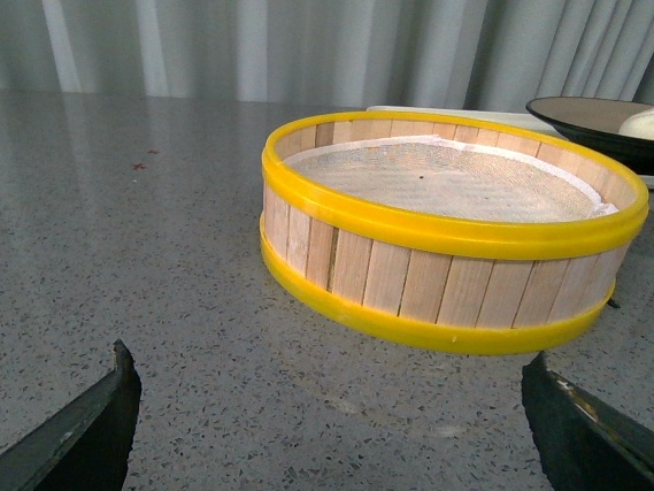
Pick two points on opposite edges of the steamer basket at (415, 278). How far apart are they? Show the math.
Actual span ≈ 18.3 cm
Edge pixels: (265, 204), (621, 261)
Apparent span = sqrt((621 - 265)^2 + (261 - 204)^2) = 361 px
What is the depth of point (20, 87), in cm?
74.8
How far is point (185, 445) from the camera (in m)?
0.169
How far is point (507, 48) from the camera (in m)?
0.685
